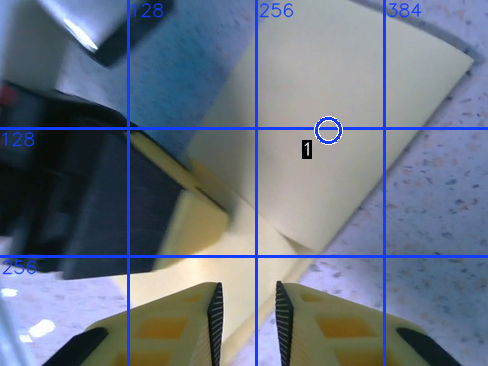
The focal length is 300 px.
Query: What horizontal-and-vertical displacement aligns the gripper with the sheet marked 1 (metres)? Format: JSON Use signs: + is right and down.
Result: {"right_m": 0.036, "down_m": -0.035}
